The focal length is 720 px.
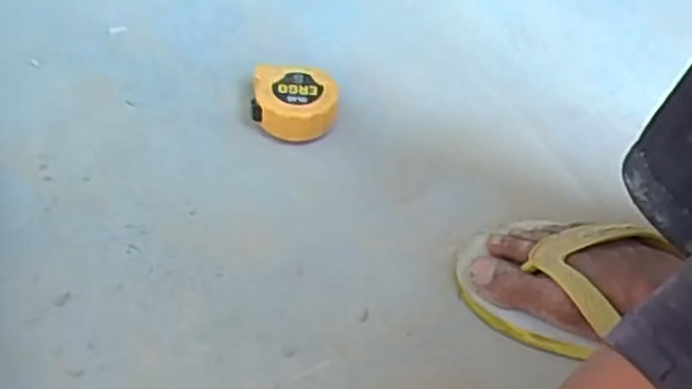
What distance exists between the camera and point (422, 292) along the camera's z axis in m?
0.49

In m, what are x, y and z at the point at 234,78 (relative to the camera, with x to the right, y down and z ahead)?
(-0.095, -0.098, 0.607)

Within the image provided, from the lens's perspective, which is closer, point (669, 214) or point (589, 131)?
point (669, 214)

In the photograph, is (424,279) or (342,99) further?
(342,99)

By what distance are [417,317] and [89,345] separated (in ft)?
0.70

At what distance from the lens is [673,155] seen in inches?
14.53

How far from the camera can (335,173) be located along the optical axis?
1.803 ft

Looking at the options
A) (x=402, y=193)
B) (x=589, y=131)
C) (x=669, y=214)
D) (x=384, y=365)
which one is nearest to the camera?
(x=669, y=214)

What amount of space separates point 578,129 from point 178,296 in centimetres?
35.6

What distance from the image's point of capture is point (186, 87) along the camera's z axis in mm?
605

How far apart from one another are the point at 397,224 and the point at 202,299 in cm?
15.1

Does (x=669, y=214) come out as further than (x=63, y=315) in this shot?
No

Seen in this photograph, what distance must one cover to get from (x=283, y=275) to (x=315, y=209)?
0.201 feet

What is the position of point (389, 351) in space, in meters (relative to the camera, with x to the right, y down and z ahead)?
(0.028, 0.101, 0.460)

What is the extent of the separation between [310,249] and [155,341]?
122mm

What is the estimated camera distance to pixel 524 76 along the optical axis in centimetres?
63.8

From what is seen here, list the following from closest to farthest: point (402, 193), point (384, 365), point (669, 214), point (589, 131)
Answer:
point (669, 214), point (384, 365), point (402, 193), point (589, 131)

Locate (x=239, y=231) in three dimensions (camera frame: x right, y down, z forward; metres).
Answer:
(-0.077, 0.027, 0.518)

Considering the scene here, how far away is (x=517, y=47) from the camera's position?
25.70 inches

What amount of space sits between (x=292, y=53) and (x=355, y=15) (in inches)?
3.15

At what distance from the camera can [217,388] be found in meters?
0.44

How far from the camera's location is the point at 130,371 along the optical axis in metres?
0.44

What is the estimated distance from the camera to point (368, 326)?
0.47 m
